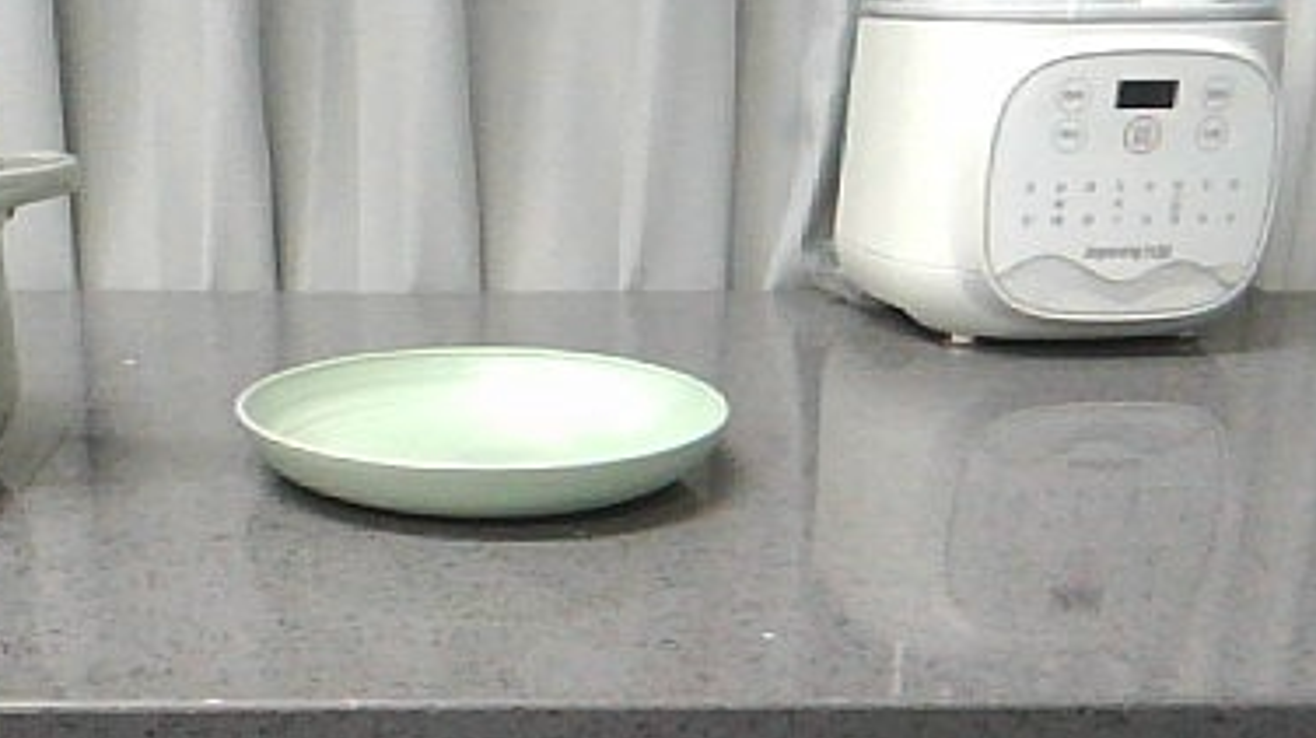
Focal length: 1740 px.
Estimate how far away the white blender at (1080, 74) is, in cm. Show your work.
True span ≈ 21.2 cm
Edges: (855, 64), (1274, 83)
Span in the image = sqrt((1274 - 855)^2 + (83 - 64)^2) = 419 px
Depth = focal length * true span / span in the image = 1740 * 21.2 / 419 = 88.0 cm
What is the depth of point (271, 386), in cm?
73.6
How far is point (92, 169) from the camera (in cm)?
108.5
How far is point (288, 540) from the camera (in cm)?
62.7
